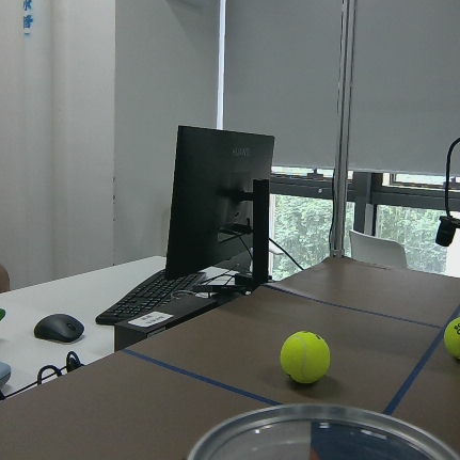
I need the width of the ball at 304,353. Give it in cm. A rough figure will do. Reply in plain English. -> Probably around 7 cm.
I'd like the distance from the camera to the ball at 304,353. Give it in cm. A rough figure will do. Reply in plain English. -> Roughly 65 cm.
